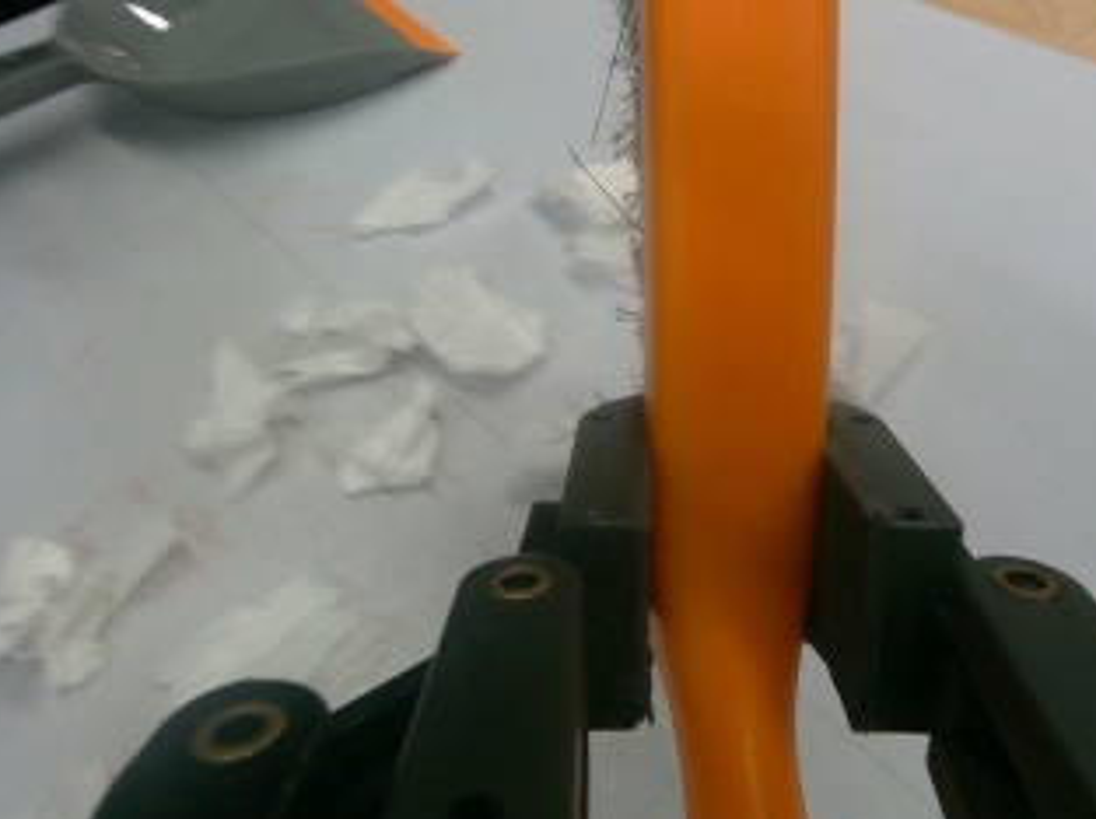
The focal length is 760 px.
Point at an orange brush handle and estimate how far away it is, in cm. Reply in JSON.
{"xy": [737, 54], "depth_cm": 8.2}
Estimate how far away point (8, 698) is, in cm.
21.1
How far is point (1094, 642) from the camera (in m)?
0.063
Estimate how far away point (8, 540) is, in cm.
24.1
